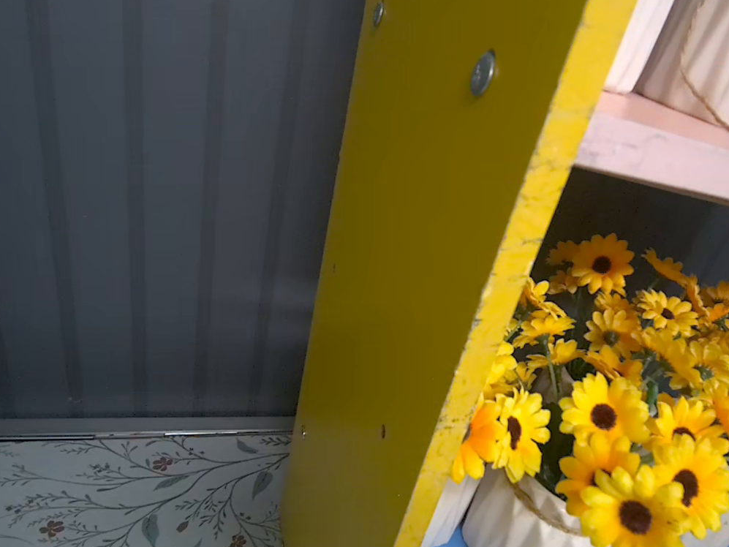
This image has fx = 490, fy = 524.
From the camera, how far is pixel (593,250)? 30.8 cm from the camera.
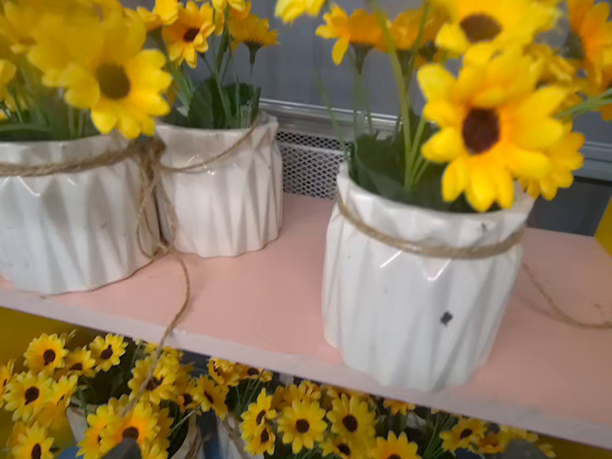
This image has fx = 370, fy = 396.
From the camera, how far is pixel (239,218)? 25.1 cm from the camera.
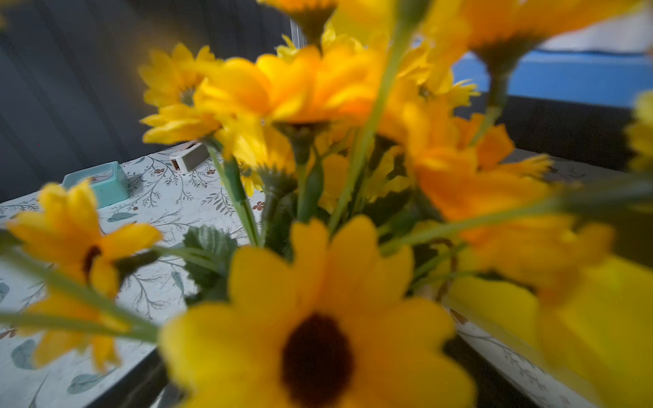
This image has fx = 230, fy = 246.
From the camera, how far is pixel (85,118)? 40.7 cm from the camera.
